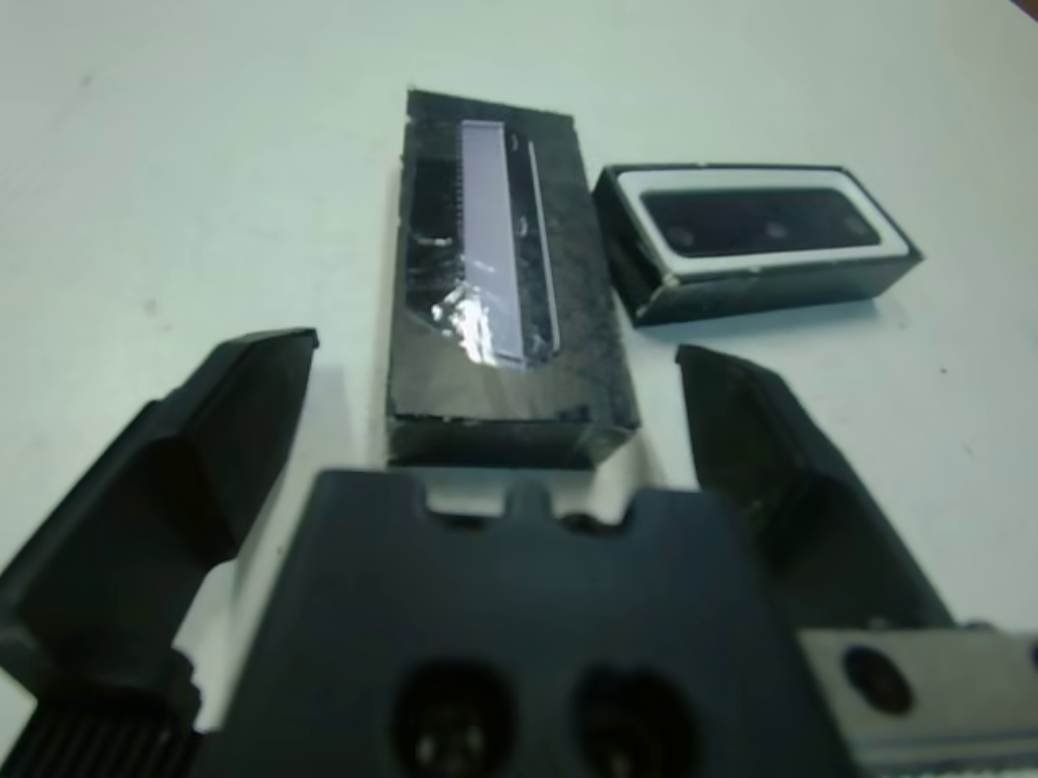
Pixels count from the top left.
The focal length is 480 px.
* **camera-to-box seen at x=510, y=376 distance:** 10.2 cm
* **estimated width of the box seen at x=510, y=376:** 5.2 cm
